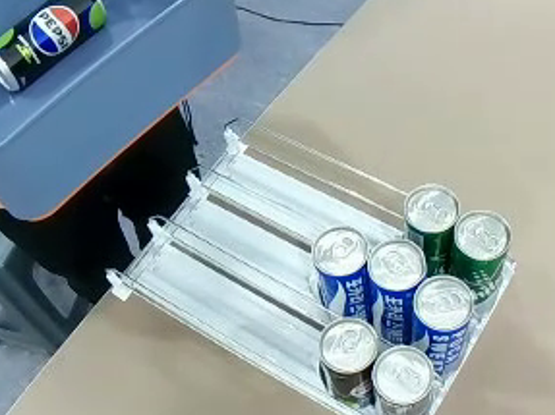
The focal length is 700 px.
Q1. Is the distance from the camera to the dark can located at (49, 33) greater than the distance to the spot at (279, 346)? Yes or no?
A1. No

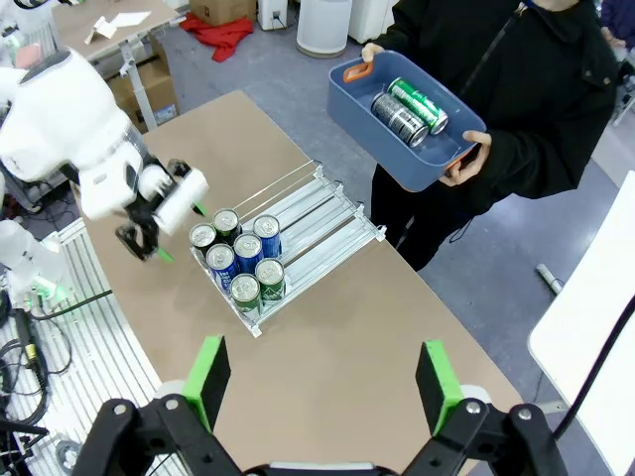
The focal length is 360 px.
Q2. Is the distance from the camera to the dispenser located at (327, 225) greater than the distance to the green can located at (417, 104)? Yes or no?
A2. Yes

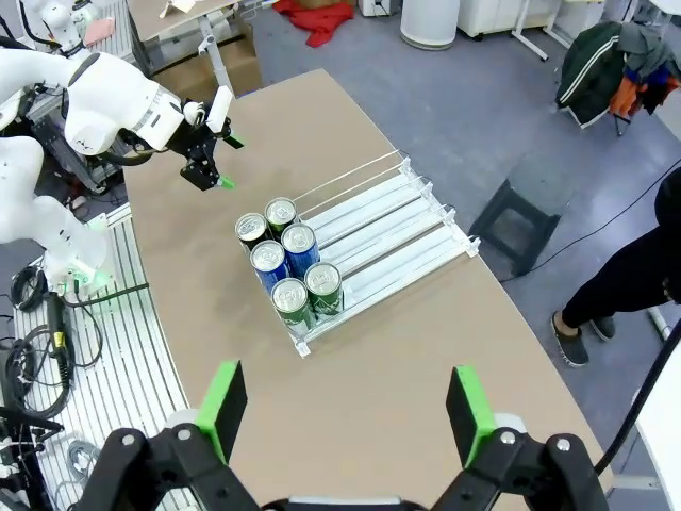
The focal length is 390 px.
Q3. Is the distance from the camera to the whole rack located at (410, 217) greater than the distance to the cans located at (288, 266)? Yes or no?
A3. Yes

